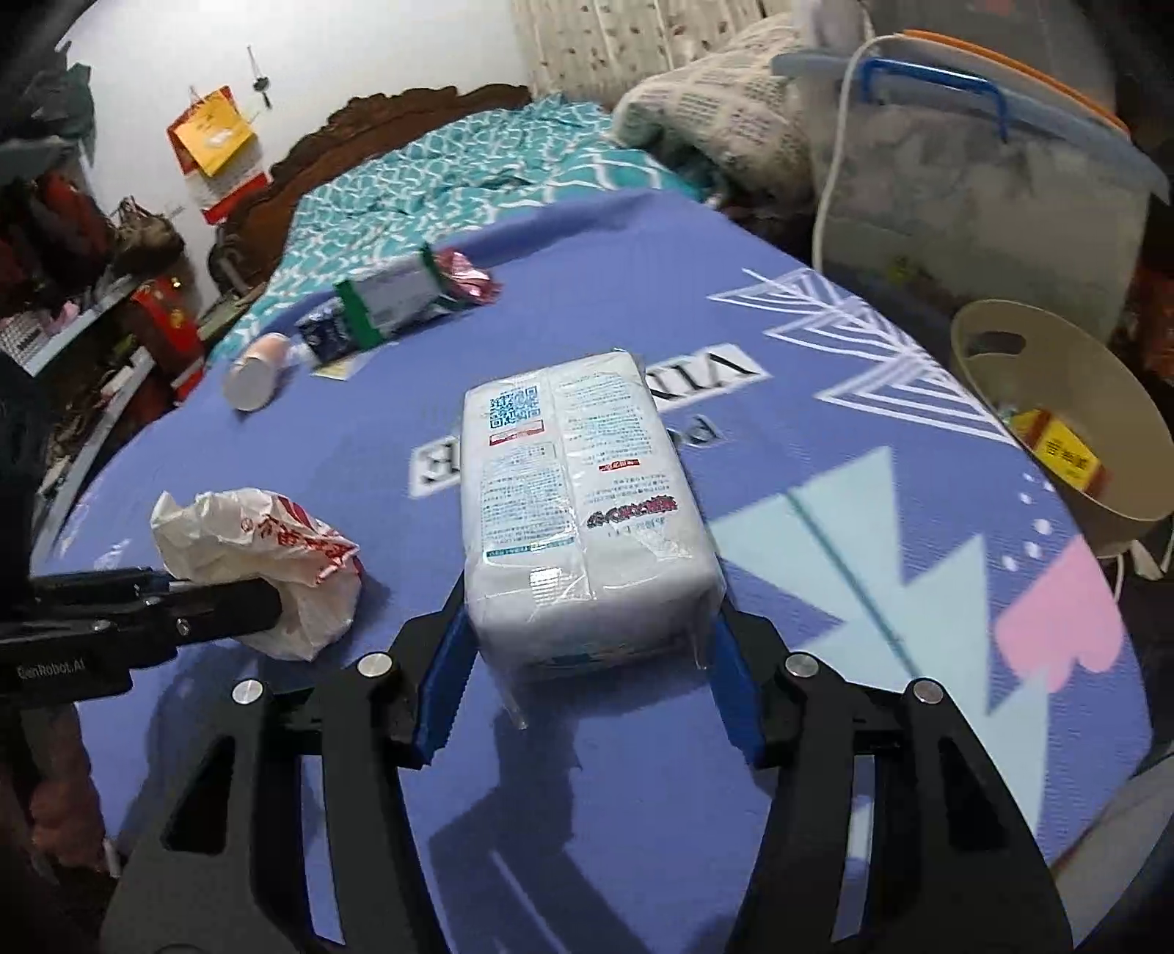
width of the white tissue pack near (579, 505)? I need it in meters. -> Around 0.059 meters, I'd say.
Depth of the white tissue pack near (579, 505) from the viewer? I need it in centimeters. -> Close to 11.1 centimeters.
